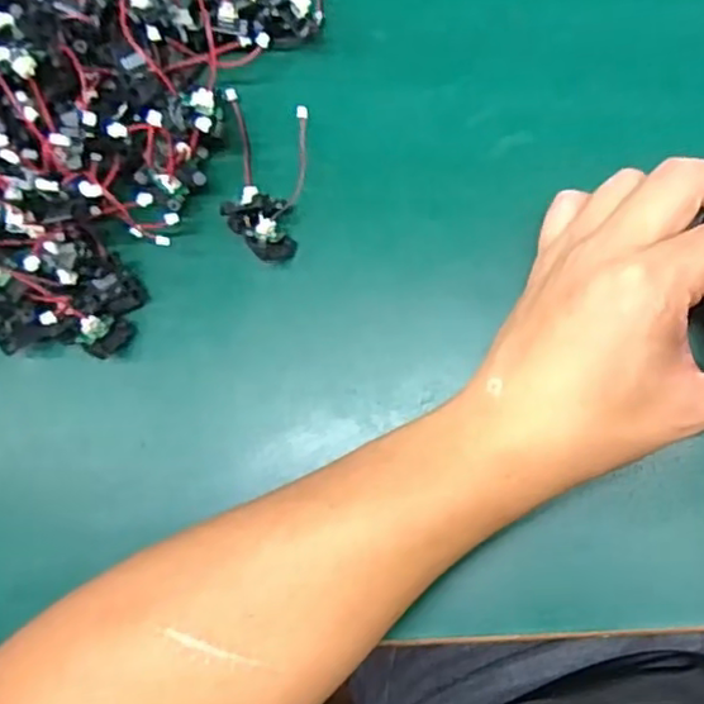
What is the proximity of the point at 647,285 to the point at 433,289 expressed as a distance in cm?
12.0

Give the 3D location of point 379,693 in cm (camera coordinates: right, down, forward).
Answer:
(2.1, 23.9, 50.9)

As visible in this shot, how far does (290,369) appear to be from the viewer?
1.201ft

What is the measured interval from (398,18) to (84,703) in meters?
0.313

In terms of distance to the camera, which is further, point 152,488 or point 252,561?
point 152,488

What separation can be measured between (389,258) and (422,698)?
0.987 ft

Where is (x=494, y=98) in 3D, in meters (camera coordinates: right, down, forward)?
(0.071, -0.119, 0.360)

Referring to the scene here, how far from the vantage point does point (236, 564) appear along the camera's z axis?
28.6 centimetres

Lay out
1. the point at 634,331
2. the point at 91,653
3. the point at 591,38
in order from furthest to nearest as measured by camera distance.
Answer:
the point at 591,38 > the point at 91,653 > the point at 634,331

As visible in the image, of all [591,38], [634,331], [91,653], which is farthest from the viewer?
[591,38]

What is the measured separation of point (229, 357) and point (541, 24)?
8.44 inches

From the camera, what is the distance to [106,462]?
377 mm

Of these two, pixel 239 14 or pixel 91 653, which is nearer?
pixel 91 653

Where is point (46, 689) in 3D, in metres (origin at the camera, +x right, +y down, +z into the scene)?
(-0.099, 0.117, 0.279)

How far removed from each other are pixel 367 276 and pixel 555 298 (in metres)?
0.108

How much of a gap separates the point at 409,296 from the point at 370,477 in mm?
96

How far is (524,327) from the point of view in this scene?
283mm

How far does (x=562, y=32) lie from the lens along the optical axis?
0.359m

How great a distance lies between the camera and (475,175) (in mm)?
355

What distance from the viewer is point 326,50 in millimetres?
377

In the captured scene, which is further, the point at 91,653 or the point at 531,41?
the point at 531,41

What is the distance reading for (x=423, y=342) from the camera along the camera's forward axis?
0.349 metres

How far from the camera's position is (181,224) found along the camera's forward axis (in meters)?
0.369
